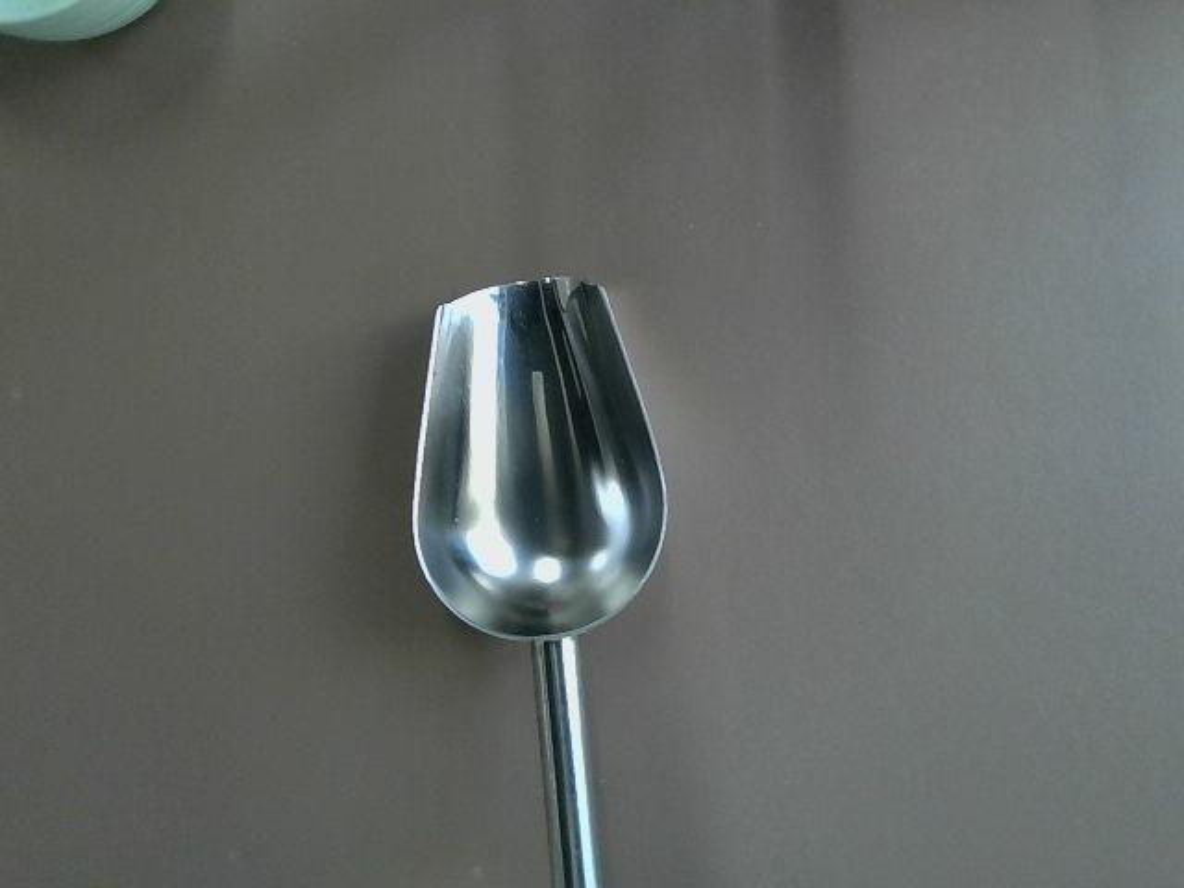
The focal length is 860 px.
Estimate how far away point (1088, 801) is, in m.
0.328
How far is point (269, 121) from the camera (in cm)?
37.6
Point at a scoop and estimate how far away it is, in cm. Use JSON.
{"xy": [541, 489], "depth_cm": 33.0}
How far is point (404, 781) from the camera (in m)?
0.365
